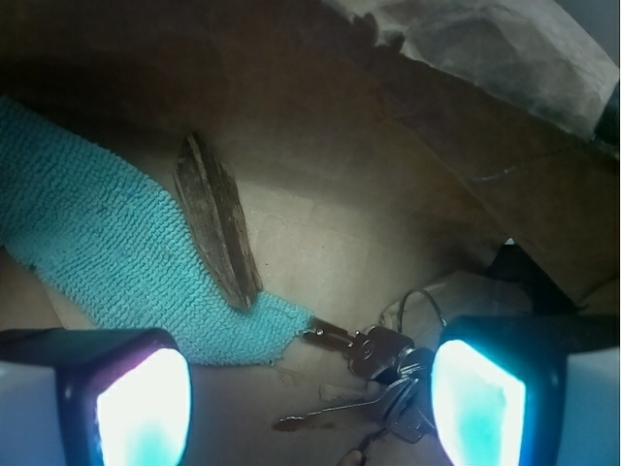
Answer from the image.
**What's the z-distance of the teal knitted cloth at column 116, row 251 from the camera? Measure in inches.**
I'd estimate 4.4 in.

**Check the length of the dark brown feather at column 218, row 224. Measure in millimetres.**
It's 69 mm long.

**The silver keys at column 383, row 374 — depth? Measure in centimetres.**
I'd estimate 13.7 cm.

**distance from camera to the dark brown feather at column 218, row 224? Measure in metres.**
0.118 m or so.

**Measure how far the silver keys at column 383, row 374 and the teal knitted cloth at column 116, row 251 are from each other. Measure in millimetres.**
Around 118 mm.

